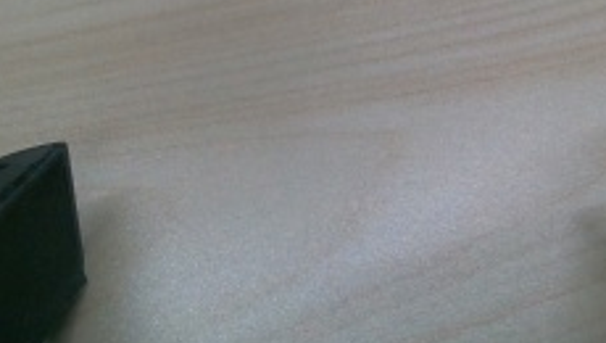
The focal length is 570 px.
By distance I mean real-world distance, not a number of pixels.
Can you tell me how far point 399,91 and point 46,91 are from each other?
7.0 cm

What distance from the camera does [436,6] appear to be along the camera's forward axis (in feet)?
0.394

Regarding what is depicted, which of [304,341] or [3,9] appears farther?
[3,9]

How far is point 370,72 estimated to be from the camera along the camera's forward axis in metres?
0.114

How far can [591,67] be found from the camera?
0.114m

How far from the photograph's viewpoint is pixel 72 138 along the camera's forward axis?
108 mm

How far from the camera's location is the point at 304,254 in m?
0.100

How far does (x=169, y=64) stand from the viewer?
114 millimetres

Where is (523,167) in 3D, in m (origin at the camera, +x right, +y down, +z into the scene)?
(0.041, -0.001, 0.106)

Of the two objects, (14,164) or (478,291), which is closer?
(14,164)

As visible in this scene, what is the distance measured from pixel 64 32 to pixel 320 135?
58mm

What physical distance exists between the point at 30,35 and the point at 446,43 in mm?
86

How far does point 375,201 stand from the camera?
4.09 inches

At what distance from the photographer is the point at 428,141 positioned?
108 mm

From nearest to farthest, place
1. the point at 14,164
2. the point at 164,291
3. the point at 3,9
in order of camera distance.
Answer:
the point at 14,164, the point at 164,291, the point at 3,9

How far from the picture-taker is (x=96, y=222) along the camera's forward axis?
4.03 inches

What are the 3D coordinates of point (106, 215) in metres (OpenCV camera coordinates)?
(-0.035, 0.008, 0.103)

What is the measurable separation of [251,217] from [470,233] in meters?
0.039

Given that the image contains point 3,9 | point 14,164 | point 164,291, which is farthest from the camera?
point 3,9

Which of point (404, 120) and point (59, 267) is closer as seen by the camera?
point (59, 267)

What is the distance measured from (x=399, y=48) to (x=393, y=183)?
2.9 centimetres

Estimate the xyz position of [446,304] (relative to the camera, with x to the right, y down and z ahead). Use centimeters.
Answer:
(2.4, 2.2, 9.8)

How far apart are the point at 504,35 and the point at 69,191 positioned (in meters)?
0.089
